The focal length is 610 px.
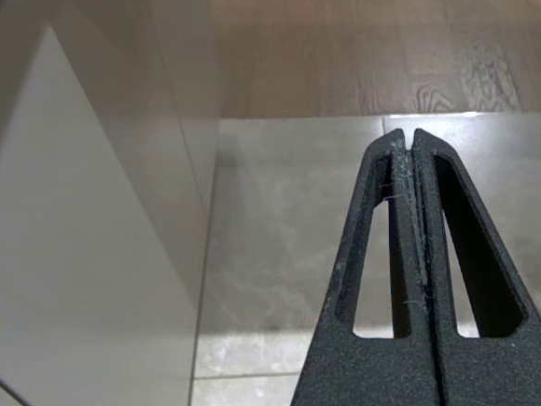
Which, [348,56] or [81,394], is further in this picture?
[348,56]

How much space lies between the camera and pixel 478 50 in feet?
5.091

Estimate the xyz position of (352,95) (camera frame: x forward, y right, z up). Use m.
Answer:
(1.469, 0.199, 0.261)

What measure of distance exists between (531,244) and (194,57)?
730 millimetres

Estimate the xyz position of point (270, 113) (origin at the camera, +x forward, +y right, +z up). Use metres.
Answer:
(1.447, 0.001, 0.211)

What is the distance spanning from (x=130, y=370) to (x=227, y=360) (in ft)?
1.355

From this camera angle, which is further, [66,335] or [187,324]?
[187,324]

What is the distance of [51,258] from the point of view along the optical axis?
478 millimetres

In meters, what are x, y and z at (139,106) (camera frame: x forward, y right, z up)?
(0.694, -0.142, 0.106)

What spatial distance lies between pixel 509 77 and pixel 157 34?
1037 millimetres

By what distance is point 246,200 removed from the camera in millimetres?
1283

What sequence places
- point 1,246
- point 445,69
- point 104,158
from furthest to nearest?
point 445,69, point 104,158, point 1,246

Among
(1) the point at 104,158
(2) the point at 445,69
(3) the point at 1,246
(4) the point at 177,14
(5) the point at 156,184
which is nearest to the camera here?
(3) the point at 1,246

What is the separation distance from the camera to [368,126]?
4.573 feet

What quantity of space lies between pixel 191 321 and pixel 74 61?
0.530 metres

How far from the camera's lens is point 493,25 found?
1618 millimetres

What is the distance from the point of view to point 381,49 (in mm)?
1579

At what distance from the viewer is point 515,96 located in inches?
56.45

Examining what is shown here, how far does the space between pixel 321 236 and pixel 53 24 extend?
80.9 centimetres

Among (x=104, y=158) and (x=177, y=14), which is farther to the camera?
(x=177, y=14)

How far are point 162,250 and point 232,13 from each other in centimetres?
108.0

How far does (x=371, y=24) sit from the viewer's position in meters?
1.646

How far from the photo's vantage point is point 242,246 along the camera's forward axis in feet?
3.976
